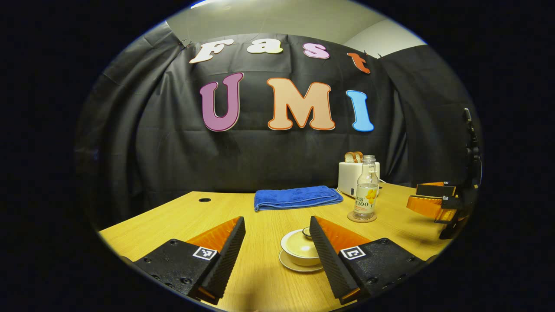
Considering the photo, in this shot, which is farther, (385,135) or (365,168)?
(385,135)

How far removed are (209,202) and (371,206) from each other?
55.2cm

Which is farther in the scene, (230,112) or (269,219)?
(230,112)

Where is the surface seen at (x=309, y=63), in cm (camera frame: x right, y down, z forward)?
(20.5, -66.3, 63.8)

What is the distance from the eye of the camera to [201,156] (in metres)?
0.611

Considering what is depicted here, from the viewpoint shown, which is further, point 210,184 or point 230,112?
point 210,184

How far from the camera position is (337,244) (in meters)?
0.080

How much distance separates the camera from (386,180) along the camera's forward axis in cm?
63.1

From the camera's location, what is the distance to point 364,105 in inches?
25.54

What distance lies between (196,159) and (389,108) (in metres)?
1.223

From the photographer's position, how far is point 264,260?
0.176 m

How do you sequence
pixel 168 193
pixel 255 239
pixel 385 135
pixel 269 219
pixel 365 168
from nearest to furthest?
pixel 255 239 < pixel 365 168 < pixel 269 219 < pixel 168 193 < pixel 385 135

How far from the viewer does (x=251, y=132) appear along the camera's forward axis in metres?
0.624

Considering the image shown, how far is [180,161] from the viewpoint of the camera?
575 mm

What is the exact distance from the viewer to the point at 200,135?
1.982 ft

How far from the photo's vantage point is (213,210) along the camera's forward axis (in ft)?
1.322

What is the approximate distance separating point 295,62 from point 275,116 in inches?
17.38

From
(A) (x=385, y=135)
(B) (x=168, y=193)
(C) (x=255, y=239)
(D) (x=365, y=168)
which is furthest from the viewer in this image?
(A) (x=385, y=135)

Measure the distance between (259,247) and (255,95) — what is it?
2.232ft

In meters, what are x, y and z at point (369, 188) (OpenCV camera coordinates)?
(0.229, 0.083, 0.280)

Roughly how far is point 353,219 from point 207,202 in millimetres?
519

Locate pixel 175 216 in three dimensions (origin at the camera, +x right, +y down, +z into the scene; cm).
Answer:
(-30.6, 19.9, 30.5)
